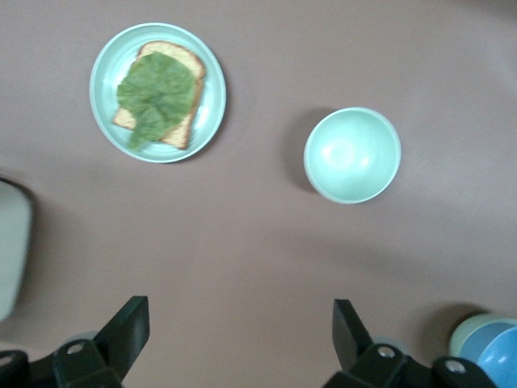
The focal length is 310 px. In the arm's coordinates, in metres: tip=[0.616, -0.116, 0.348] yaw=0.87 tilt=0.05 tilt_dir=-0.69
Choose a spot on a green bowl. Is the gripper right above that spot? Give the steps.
Green bowl: at (352, 149)
Where the gripper would land: (254, 206)
Gap right in the picture: about 0.154 m
Gap up in the picture: about 0.091 m
Picture right, in the arm's axes = (cos(yaw), sin(yaw)) = (cos(0.87), sin(0.87)) = (0.645, 0.764)
Picture up, in the arm's axes = (-sin(yaw), cos(yaw)) = (-0.764, 0.645)
Move = gap right * picture right + gap up * picture up = 0.154 * (0.645, 0.764) + 0.091 * (-0.764, 0.645) = (0.030, 0.176) m
Goal = tip + move = (0.616, -0.116) + (0.030, 0.176) = (0.646, 0.060) m
Length of the move = sqrt(0.030^2 + 0.176^2) = 0.179 m
Lined up (within 0.02 m)? 0.179 >= 0.02, so no
